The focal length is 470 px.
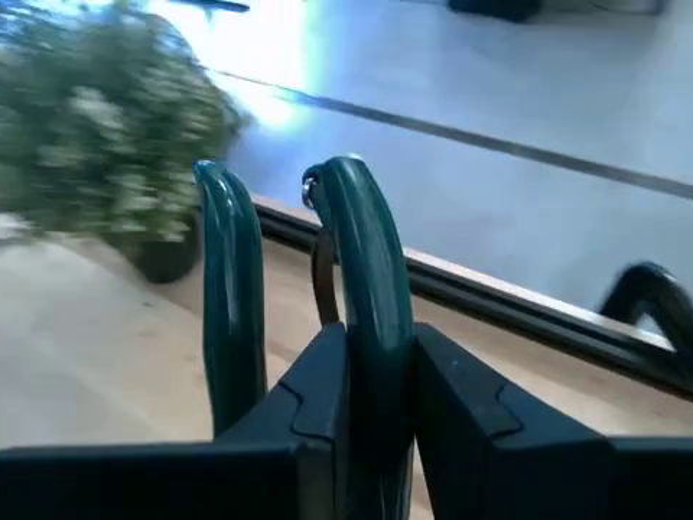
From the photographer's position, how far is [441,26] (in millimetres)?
2474

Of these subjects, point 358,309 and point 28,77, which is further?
point 28,77

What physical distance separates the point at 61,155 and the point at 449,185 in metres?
1.584

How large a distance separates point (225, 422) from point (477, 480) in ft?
0.196

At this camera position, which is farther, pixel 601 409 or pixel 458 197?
pixel 458 197

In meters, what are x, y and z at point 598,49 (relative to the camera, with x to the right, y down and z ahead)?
(1.193, -0.996, 2.208)

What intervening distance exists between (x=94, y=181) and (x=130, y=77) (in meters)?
0.065

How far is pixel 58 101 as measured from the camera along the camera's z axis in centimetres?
25.6

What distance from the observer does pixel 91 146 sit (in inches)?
10.50

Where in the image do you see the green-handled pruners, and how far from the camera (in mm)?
(370, 267), 93 mm

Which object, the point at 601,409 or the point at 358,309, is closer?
the point at 358,309

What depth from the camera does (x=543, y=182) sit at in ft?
5.602

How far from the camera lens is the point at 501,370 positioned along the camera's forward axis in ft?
1.089

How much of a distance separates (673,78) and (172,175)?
2423 millimetres

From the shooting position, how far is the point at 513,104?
198.5cm

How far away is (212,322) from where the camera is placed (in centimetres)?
10.2

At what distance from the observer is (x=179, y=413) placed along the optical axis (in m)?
0.333

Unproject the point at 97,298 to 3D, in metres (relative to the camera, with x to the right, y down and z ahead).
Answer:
(-0.219, 0.034, 0.405)
